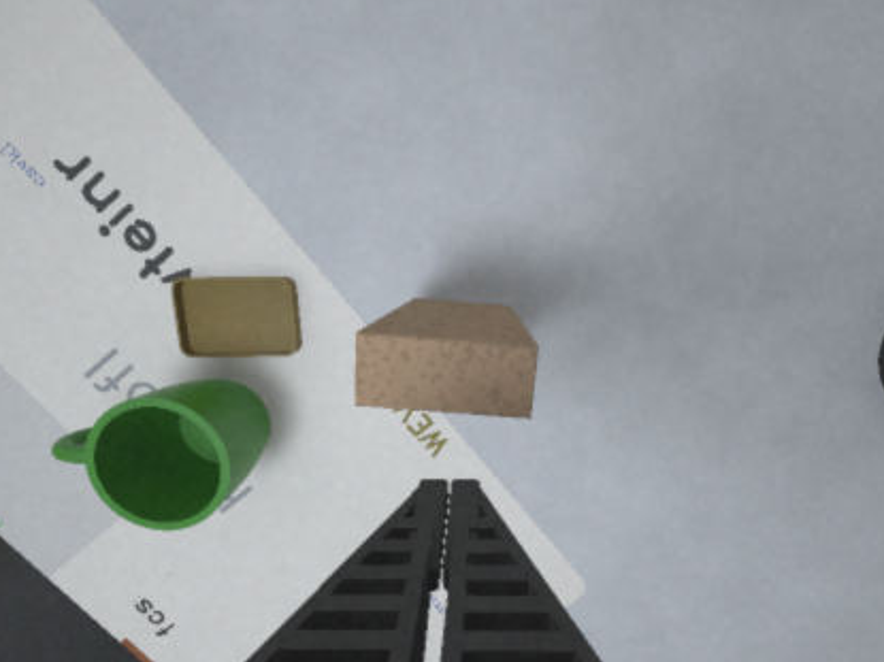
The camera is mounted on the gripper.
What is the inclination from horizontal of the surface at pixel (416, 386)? Approx. 0 degrees
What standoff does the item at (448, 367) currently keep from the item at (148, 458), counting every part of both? Approx. 100 millimetres
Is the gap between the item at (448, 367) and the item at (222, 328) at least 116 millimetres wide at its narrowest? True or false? False
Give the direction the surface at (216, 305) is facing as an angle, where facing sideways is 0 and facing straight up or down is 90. Approx. 90 degrees
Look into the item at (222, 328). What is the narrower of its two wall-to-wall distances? Approx. 46 millimetres
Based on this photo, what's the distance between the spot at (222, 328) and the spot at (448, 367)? Approx. 208 millimetres
